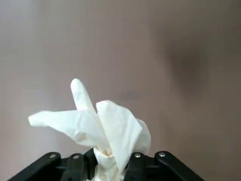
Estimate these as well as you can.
1. From the camera's point of view, is the gloves seen at (107, 126) or the surface at (59, 54) farther away?
the surface at (59, 54)
2. How far away from the viewer does the surface at (22, 113) sit?
0.327 meters
3. Which sits in front relative to the camera, the surface at (95, 61) or the surface at (109, 151)?
the surface at (109, 151)
4. Estimate the camera's range to the surface at (181, 81).
0.298 meters
5. Estimate depth: the surface at (48, 95).
0.316 meters
6. What's the camera's distance to the surface at (214, 138)?
0.315 meters
7. Tell me how far it is between the gloves seen at (107, 126) and the surface at (48, 95).
0.243 meters
